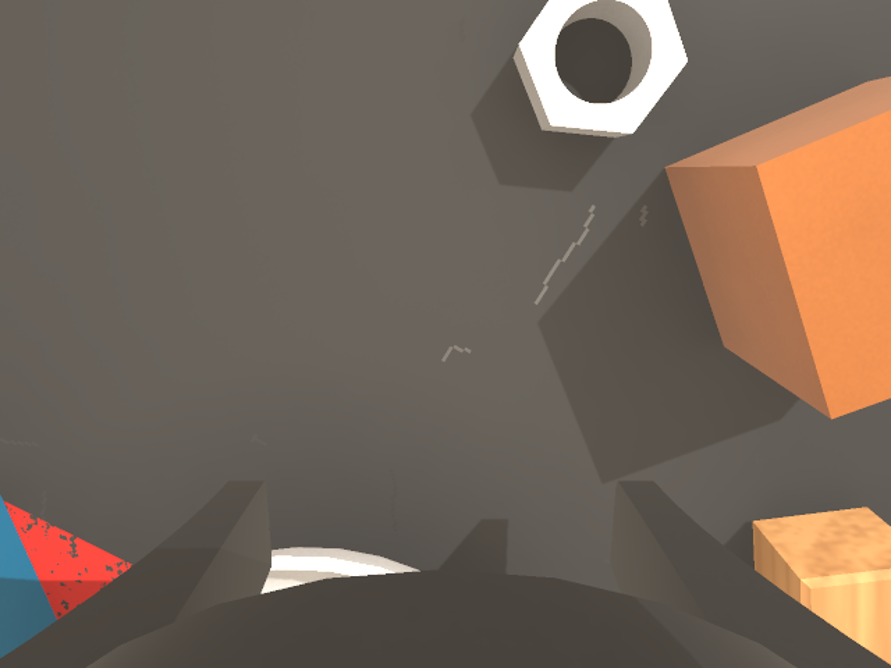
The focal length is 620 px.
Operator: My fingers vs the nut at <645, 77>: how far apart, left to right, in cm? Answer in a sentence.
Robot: The horizontal offset in the image from the tool tip to the nut at <645, 77> is 3.6 centimeters right.
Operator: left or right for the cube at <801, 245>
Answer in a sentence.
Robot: Horizontally, the cube at <801, 245> is offset from the gripper to the right.
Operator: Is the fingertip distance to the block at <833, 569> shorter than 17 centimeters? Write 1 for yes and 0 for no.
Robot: 1
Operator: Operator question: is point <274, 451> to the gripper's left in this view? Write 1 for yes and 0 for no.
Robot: 1
